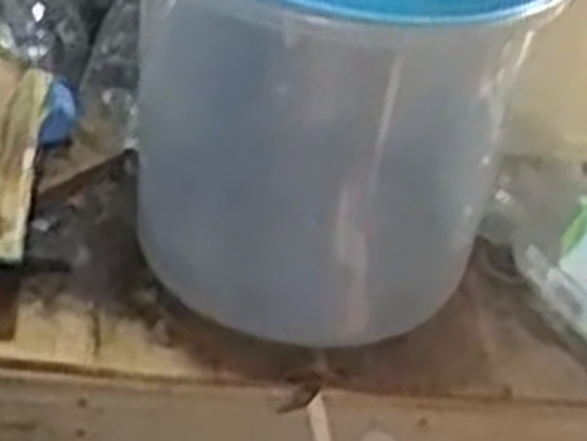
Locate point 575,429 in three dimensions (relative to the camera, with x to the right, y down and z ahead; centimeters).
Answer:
(13.2, 9.8, 69.3)

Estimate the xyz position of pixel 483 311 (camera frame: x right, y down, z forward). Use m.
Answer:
(0.094, 0.045, 0.730)

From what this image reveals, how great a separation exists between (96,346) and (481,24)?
229mm

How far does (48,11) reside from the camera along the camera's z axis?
792 millimetres

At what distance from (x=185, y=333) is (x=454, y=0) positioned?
20.2 centimetres

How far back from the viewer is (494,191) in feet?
2.444

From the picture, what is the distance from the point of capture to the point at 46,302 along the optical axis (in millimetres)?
676

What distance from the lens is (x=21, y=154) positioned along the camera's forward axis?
26.72 inches

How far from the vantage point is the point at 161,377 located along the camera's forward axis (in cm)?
66.0

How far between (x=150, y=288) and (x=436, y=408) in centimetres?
14.6

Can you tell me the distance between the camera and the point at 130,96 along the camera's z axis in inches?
29.26

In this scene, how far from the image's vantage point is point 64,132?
28.89 inches

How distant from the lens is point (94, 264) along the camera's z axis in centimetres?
71.1

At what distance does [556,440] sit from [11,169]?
28.6 centimetres

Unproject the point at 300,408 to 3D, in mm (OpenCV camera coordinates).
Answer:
(3, 87, 676)

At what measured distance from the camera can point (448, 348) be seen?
0.717 meters

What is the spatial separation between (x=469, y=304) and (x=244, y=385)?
13.2 centimetres
